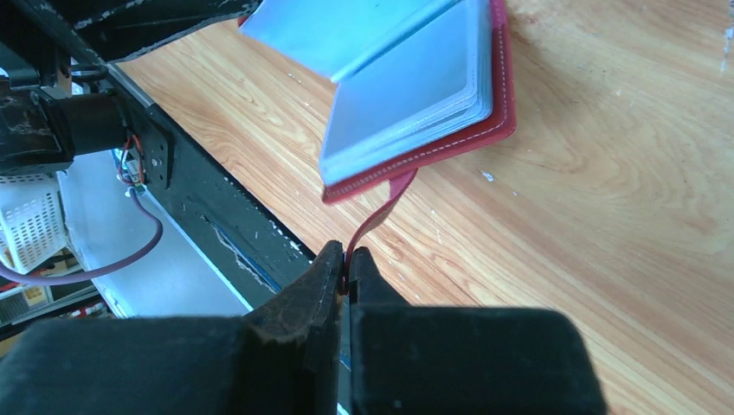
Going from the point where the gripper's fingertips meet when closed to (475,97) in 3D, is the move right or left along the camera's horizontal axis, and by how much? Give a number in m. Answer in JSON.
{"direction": "right", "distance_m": 0.046}

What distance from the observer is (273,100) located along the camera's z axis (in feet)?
0.892

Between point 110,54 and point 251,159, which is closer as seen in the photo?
point 110,54

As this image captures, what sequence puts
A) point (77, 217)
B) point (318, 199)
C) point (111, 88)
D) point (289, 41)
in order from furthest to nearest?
point (77, 217) > point (111, 88) > point (318, 199) > point (289, 41)

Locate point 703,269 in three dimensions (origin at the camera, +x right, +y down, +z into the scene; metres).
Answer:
(0.136, 0.026, 0.147)

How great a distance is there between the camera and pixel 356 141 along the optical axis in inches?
6.85

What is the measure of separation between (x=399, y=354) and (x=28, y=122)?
44.5 cm

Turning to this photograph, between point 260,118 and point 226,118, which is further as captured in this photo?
point 226,118

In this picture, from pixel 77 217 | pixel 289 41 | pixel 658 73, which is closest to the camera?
pixel 658 73

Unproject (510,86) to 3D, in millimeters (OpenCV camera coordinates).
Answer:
(54, -44, 137)

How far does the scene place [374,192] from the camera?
24.1 centimetres

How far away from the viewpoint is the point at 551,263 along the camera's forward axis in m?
0.184

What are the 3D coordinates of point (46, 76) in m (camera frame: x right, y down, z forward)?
(-0.125, -0.051, 0.144)

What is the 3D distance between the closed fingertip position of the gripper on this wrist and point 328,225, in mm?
130

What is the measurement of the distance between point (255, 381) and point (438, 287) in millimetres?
201

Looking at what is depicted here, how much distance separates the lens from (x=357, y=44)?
0.190 metres

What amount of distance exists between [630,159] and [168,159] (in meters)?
0.397

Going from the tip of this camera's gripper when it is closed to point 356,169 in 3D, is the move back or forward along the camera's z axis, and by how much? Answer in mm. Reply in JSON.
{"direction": "forward", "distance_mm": 27}

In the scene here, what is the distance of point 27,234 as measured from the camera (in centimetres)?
73.0

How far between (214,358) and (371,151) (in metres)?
0.140

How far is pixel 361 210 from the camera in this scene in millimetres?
252

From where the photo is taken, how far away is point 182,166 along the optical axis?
1.270 ft

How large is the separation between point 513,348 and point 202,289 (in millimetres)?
479

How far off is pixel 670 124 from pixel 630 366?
11.5cm

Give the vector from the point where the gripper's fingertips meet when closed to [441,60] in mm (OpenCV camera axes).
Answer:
(38, -78, 4)

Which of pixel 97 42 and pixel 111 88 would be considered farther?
pixel 111 88

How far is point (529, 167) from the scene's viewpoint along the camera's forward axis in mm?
176
